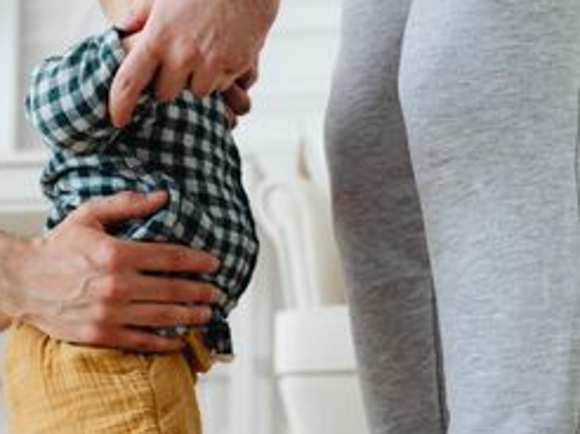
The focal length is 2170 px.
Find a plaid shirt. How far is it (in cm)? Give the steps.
Pixel: (147, 163)
Edges: (43, 62), (251, 274)
Span in the image = √((251 - 43)² + (274 - 62)²) = 297 px
Real span ≈ 22.2 cm
Depth = focal length × real span / span in the image = 2170 × 22.2 / 297 = 162.2 cm
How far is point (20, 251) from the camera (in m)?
1.65
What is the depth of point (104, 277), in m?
1.59
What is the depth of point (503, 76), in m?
1.55
